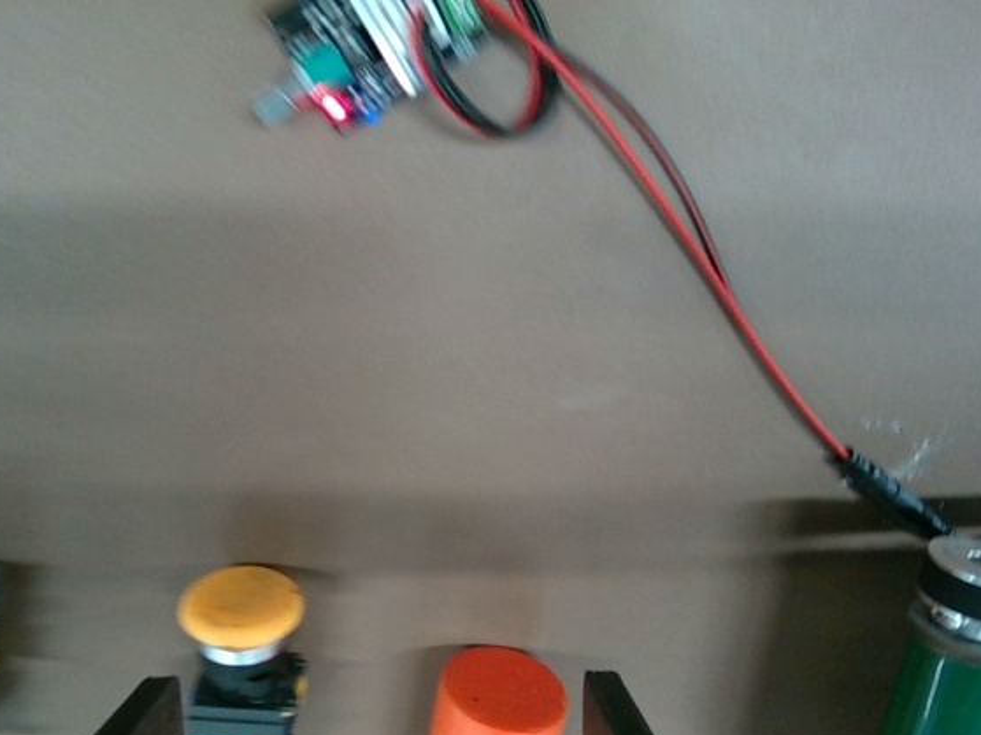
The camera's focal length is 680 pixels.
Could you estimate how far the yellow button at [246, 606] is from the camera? 22.2 cm
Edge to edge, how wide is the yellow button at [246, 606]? 3.9 cm
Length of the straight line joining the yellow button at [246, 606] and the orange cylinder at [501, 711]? 9.3 cm
